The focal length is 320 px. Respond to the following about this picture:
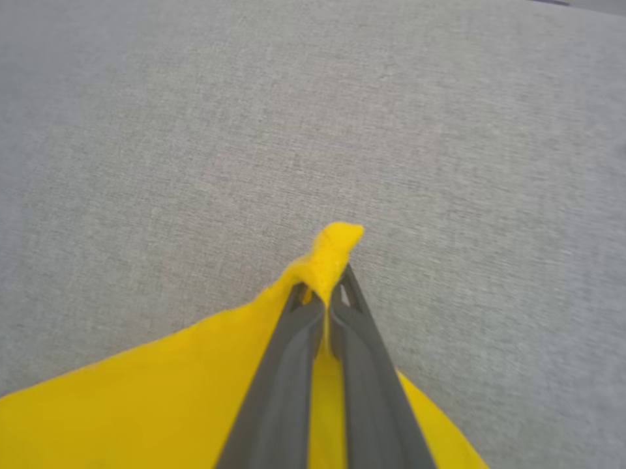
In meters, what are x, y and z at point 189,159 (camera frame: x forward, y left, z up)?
(0.168, 0.065, 0.040)

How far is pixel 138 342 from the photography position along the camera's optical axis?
143 millimetres

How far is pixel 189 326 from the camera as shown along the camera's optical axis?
0.142 m

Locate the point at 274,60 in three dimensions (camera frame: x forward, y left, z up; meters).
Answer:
(0.188, 0.023, 0.102)

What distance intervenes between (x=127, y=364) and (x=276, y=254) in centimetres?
7.9

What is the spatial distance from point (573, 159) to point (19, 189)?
0.951 feet

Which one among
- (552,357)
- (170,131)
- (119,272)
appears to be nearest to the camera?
(552,357)

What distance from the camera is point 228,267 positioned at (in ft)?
0.490

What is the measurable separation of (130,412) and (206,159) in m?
0.120

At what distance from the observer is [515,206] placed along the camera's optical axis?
0.149m

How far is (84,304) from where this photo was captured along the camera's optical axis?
15.0 centimetres

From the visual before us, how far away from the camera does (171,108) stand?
0.591ft

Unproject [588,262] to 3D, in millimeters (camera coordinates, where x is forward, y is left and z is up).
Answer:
(139, -122, -12)

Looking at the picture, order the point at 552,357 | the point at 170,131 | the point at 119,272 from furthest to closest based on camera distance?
the point at 170,131 > the point at 119,272 > the point at 552,357

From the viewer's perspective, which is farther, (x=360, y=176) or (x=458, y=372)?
(x=360, y=176)

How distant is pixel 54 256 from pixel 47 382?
0.193ft

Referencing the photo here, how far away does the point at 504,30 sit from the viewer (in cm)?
18.8

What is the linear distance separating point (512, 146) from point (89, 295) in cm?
21.8

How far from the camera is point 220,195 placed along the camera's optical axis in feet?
0.527

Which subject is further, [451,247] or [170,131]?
[170,131]

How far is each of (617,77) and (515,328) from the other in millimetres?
158

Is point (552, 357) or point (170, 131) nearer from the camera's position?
point (552, 357)

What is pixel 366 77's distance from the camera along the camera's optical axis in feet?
0.590
